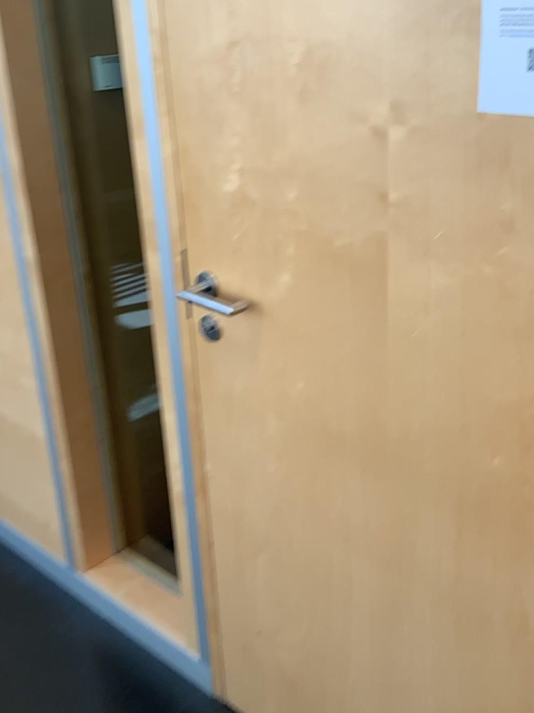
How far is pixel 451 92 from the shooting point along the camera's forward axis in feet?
3.62

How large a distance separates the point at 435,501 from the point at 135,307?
1.19m

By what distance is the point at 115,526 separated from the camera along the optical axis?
249 centimetres

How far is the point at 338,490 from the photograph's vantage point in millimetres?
1549

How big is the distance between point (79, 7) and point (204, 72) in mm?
650

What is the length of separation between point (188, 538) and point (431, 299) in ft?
3.05

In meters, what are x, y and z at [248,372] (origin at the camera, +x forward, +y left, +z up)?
(1.63, 0.03, -0.03)

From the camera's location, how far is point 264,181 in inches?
56.3

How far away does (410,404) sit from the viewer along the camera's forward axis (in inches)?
53.3

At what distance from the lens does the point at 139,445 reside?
243 cm

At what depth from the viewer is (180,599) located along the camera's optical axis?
7.38 feet

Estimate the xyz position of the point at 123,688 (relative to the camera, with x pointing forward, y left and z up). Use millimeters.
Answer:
(2126, 342, -791)

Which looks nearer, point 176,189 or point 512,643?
point 512,643

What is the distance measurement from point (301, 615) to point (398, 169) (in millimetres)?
956

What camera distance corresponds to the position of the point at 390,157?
4.01 feet

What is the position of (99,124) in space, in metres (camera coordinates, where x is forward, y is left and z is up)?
(2.10, 0.41, 0.56)

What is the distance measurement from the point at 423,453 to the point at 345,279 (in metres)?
0.30

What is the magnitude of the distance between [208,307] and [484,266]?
0.64m

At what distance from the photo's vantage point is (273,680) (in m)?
1.92
